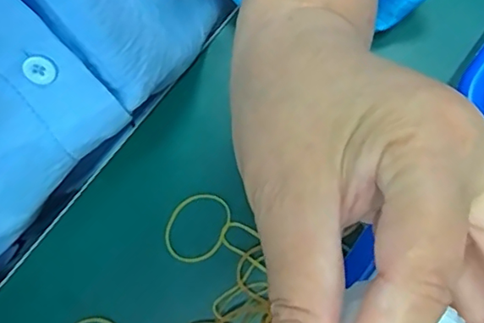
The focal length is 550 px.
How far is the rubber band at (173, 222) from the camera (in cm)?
26.8
